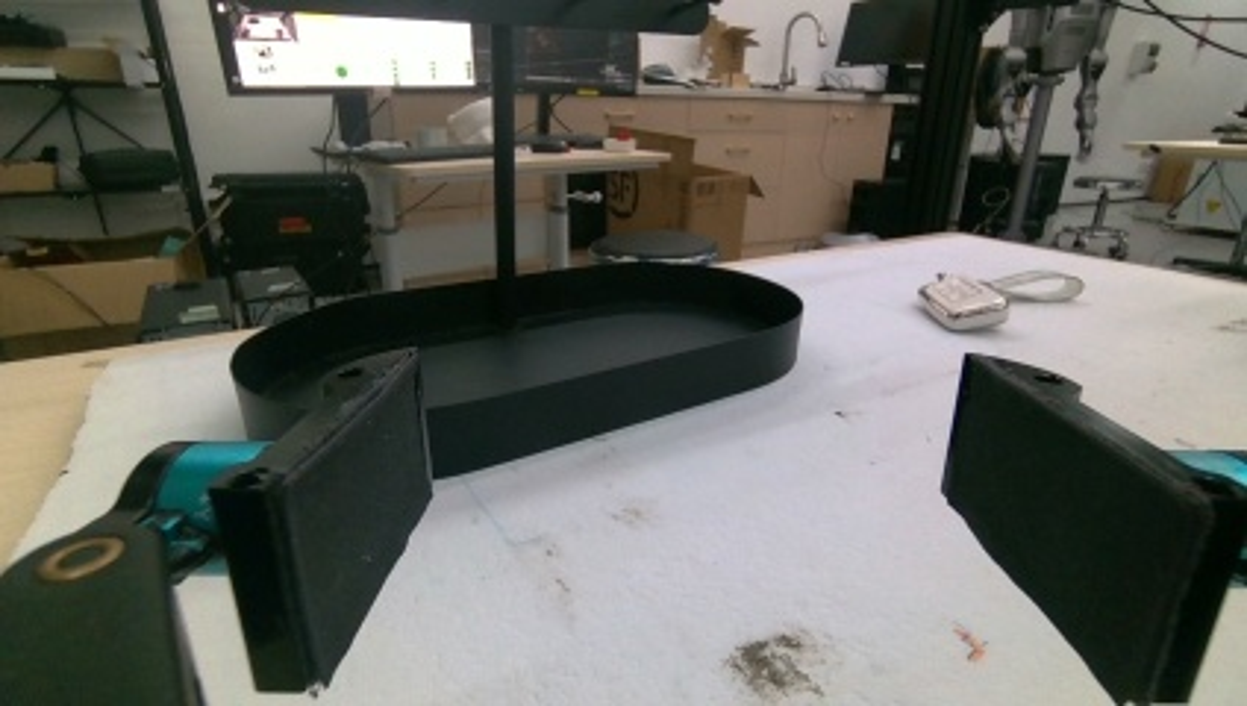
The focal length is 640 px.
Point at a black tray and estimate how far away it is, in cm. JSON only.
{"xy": [633, 342], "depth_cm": 38.1}
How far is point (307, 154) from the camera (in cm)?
267.1
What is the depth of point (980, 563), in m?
0.204
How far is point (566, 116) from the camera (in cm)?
245.1
